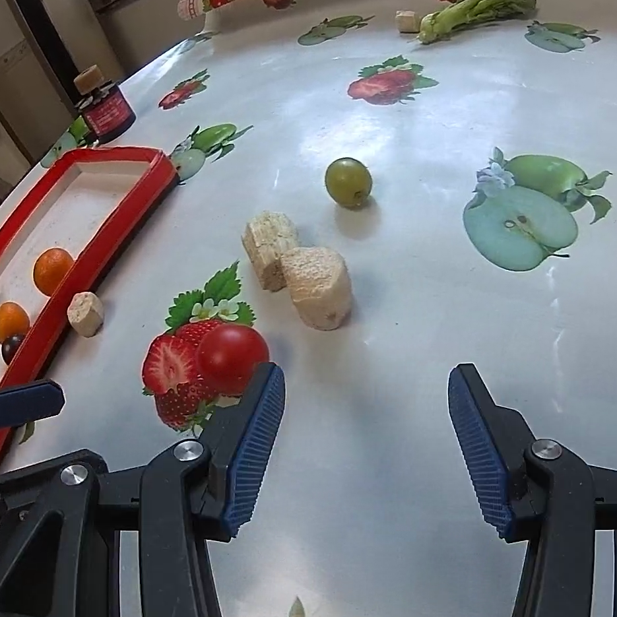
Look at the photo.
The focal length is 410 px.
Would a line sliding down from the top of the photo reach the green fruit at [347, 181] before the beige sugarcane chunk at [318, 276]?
yes
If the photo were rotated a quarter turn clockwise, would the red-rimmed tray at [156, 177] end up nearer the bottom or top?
top
